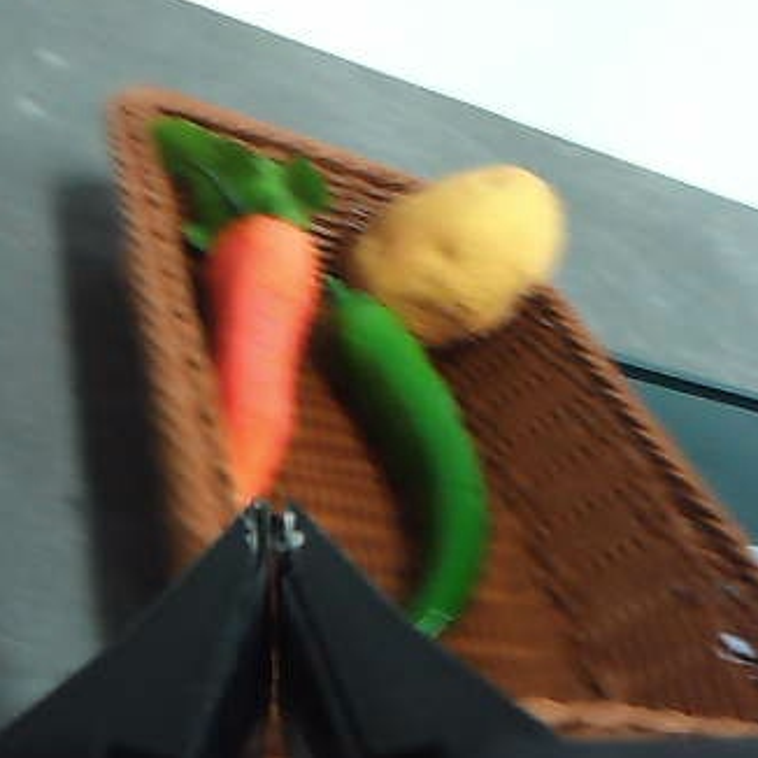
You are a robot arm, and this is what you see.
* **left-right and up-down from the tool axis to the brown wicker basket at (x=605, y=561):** 110 millimeters to the right, 123 millimeters down.
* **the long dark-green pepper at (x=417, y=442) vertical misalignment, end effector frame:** 87 millimeters down.
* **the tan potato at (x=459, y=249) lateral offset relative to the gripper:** 71 millimeters to the right.
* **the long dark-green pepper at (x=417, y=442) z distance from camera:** 350 millimeters.
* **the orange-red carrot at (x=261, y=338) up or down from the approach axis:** Down.
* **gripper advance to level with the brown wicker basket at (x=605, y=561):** 185 millimeters.
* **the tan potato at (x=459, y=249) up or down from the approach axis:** Down.
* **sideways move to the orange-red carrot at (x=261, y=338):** 4 millimeters to the left.
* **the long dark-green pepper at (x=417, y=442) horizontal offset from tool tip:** 48 millimeters to the right.
